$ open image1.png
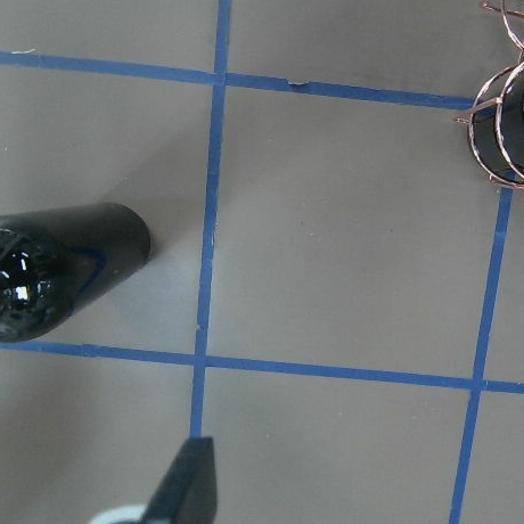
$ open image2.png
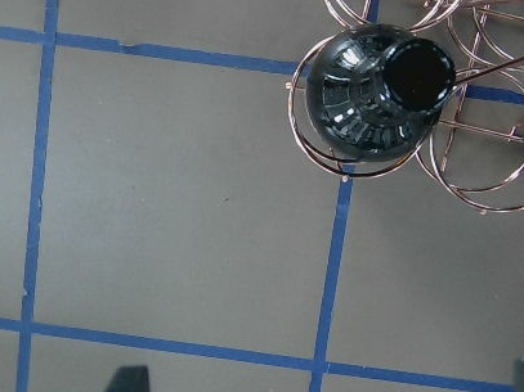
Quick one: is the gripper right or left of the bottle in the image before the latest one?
right
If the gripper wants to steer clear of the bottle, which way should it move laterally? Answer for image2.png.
left
